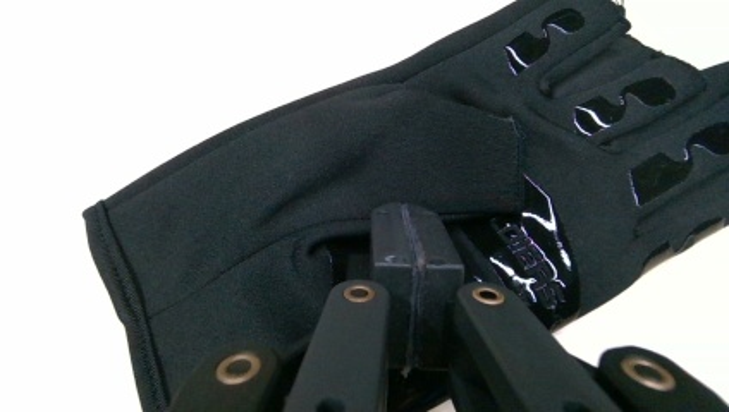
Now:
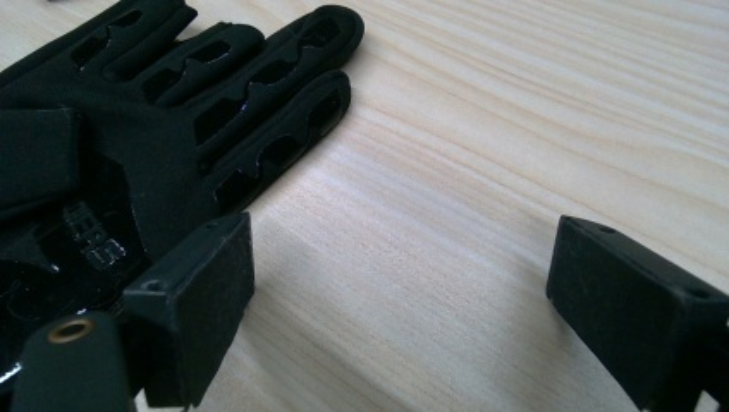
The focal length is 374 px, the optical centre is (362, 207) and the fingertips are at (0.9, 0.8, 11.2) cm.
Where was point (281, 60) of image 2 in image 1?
[726, 125]
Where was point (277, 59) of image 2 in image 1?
[724, 120]
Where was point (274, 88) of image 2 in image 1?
[723, 161]
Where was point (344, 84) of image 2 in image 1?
out of view
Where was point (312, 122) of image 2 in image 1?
out of view
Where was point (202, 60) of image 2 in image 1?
[644, 100]
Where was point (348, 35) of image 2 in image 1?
out of view
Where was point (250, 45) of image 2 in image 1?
[692, 94]
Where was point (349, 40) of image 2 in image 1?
out of view
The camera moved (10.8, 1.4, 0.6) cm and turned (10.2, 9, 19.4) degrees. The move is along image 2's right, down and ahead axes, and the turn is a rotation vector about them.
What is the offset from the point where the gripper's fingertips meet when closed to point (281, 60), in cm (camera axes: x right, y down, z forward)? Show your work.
In image 1: (726, 125)
Lens distortion: small
With the camera's turn undone = (726, 125) rotated by (-10.2, -9, -19.4) degrees = (586, 109)
Disparity in x = 586 - 281 = 305 px
Pixels from centre = 586 - 362 = 224 px
Depth = (focal length · move right - pixels from centre · move ahead) / disparity = (374 · 10.8 - 224 · 0.6) / 305 = (4039.2 - 134.4) / 305 = 3904.8 / 305 = 12.8 cm
Right of the camera = (x - centre x) · depth / focal length = (281 - 362) · 12.8 / 374 = -2.8 cm
Down from the camera = (y - centre y) · depth / focal length = (60 - 207) · 12.8 / 374 = -5.0 cm
Offset = (right, down, depth) - fingertips = (-2.8, -5.0, 12.8) - (0.9, 0.8, 11.2) = (-3.7, -5.8, 1.6) cm
If I closed now, would that point be between the fingertips? no
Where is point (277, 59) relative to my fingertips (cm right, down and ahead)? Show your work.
In image 1: (724, 120)
Lens distortion: small
With the camera's turn undone = (724, 120) rotated by (-10.2, -9, -19.4) degrees = (583, 105)
Disparity in x = 583 - 277 = 306 px
Pixels from centre = 583 - 362 = 221 px
Depth = (focal length · move right - pixels from centre · move ahead) / disparity = (374 · 10.8 - 221 · 0.6) / 306 = (4039.2 - 132.6) / 306 = 3906.6 / 306 = 12.8 cm
Right of the camera = (x - centre x) · depth / focal length = (277 - 362) · 12.8 / 374 = -2.9 cm
Down from the camera = (y - centre y) · depth / focal length = (59 - 207) · 12.8 / 374 = -5.1 cm
Offset = (right, down, depth) - fingertips = (-2.9, -5.1, 12.8) - (0.9, 0.8, 11.2) = (-3.8, -5.9, 1.6) cm
If I closed now, would that point be between the fingertips? no
